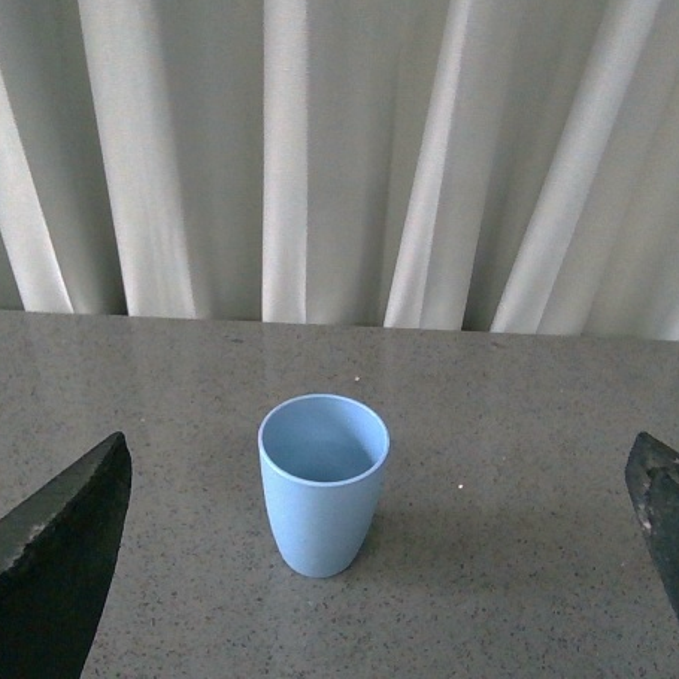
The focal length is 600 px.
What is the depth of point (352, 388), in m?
0.560
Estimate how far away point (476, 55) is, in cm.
47.9
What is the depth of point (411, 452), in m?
0.489
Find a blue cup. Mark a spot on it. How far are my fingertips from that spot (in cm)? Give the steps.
Where the fingertips would meet: pixel (369, 455), depth: about 10.2 cm
Blue cup: pixel (321, 485), depth: about 31.9 cm
Ahead = object depth - fingertip depth = 31.9 - 10.2 = 21.7 cm
Right of the fingertips: about -0.6 cm
Down from the fingertips: about 6.2 cm
Straight-line distance = sqrt(ahead^2 + right^2 + down^2) = sqrt(21.7^2 + (-0.6)^2 + 6.2^2) = 22.6 cm
